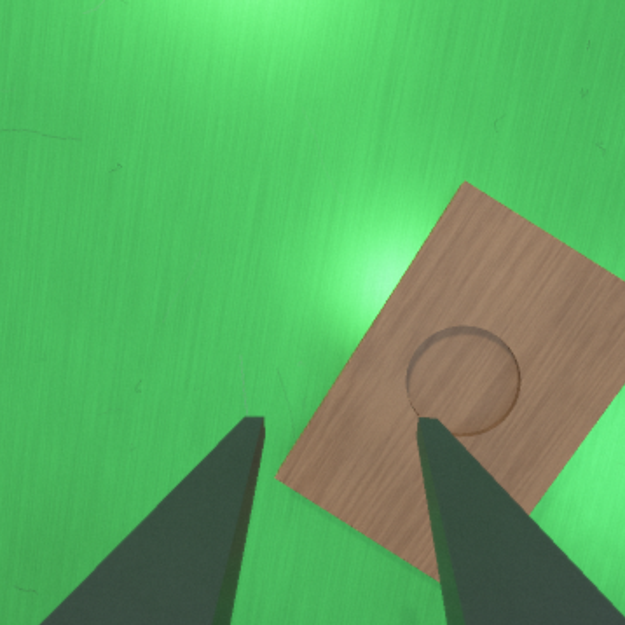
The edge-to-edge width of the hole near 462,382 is 1.9 inches.
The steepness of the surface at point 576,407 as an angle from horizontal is 0°.
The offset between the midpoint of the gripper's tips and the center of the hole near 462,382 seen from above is 1.8 inches.
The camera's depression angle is 80°.
